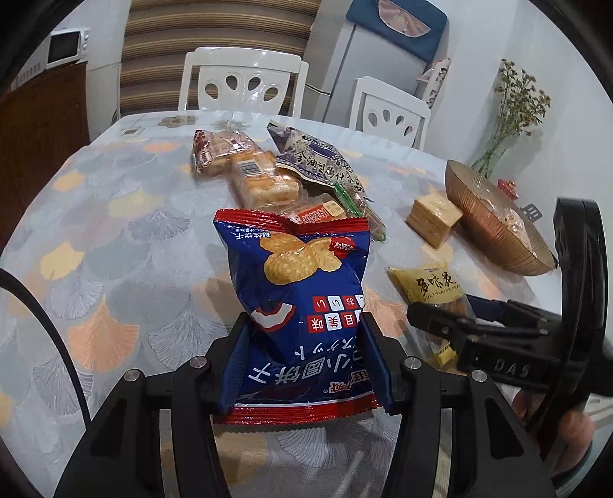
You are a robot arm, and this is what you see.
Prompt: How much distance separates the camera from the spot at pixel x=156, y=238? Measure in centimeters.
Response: I'd say 16 centimeters.

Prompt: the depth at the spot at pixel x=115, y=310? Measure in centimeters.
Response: It's about 11 centimeters away.

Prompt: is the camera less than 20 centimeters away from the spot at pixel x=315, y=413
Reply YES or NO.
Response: YES

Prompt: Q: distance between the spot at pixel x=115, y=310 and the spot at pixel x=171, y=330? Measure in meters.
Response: Straight line: 0.04 meters.

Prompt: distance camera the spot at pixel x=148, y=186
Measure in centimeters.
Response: 19 centimeters or so.

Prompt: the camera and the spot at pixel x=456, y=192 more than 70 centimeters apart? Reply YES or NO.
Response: NO

